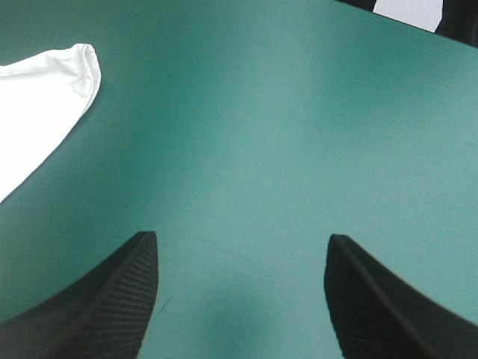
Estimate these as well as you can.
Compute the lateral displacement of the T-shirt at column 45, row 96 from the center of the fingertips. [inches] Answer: About 8.2 in left, I think.
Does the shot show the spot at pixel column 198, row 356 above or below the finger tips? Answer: The spot at pixel column 198, row 356 appears below the finger tips in the shot.
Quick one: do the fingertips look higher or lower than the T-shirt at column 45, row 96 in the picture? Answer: The fingertips are lower in the picture.
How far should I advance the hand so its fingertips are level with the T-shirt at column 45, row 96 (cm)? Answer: About 29.1 cm, forward only.
